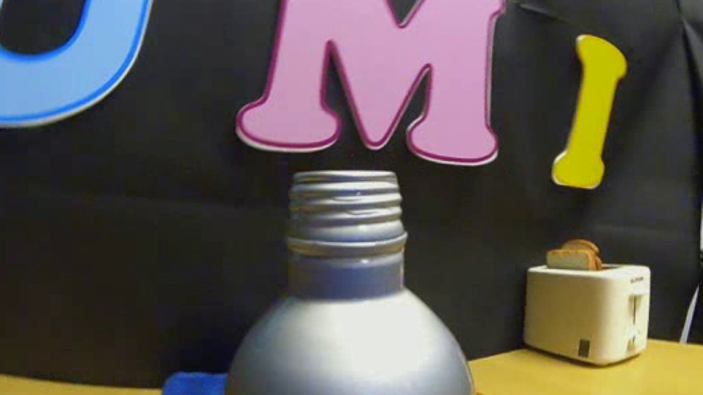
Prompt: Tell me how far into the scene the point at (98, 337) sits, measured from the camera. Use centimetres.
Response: 33.8 centimetres.

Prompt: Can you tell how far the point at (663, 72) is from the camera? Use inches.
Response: 22.4 inches.

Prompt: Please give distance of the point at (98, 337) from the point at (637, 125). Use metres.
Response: 0.775 metres.

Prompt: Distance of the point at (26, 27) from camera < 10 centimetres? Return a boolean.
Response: False

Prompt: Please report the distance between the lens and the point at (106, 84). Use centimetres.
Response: 33.6 centimetres.

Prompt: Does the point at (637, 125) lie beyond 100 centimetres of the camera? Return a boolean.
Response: False

